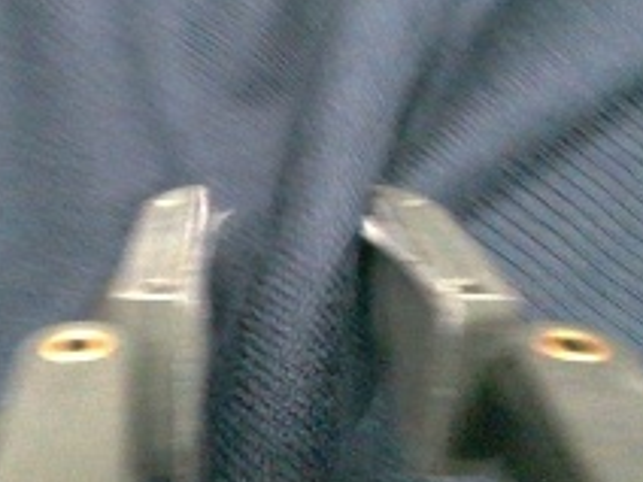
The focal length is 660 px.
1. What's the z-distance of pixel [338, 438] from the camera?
9.7 centimeters
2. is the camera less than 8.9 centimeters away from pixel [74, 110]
no
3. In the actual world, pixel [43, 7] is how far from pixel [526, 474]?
13.5 centimeters
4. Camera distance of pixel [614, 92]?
14.8 centimeters
